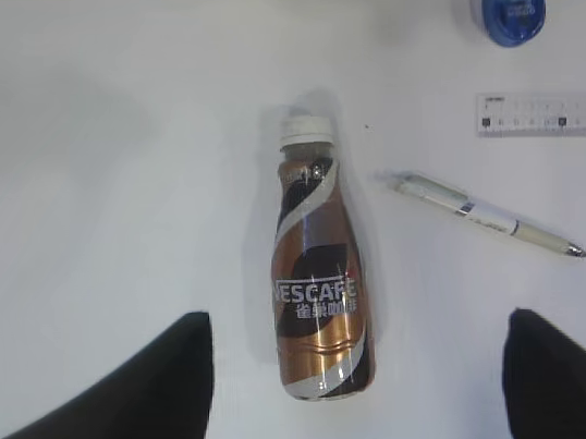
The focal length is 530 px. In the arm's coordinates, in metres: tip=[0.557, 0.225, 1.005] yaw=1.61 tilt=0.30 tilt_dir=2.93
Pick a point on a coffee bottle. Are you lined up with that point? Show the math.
Coffee bottle: pixel (320, 293)
Where the gripper would land: (329, 239)
Error right in the image: about -0.005 m
Error up in the image: about -0.030 m
Image right, in the arm's axes = (cos(yaw), sin(yaw)) = (cos(1.61), sin(1.61)) = (-0.039, 0.999)
Image up, in the arm's axes = (-sin(yaw), cos(yaw)) = (-0.999, -0.039)
Move = error right * image right + error up * image up = -0.005 * (-0.039, 0.999) + (-0.030) * (-0.999, -0.039) = (0.030, -0.004) m
Goal = tip + move = (0.557, 0.225) + (0.030, -0.004) = (0.587, 0.221) m
Distance to move = sqrt(0.030^2 + (-0.004)^2) = 0.030 m
Lined up (within 0.02 m)? 0.030 >= 0.02, so no
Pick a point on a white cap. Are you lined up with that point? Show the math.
White cap: pixel (303, 127)
Where the gripper would land: (329, 239)
Error right in the image: about -0.015 m
Error up in the image: about 0.063 m
Image right, in the arm's axes = (cos(yaw), sin(yaw)) = (cos(1.61), sin(1.61)) = (-0.039, 0.999)
Image up, in the arm's axes = (-sin(yaw), cos(yaw)) = (-0.999, -0.039)
Move = error right * image right + error up * image up = -0.015 * (-0.039, 0.999) + 0.063 * (-0.999, -0.039) = (-0.062, -0.017) m
Goal = tip + move = (0.557, 0.225) + (-0.062, -0.017) = (0.495, 0.208) m
Distance to move = sqrt((-0.062)^2 + (-0.017)^2) = 0.064 m
Lined up (within 0.02 m)? 0.064 >= 0.02, so no
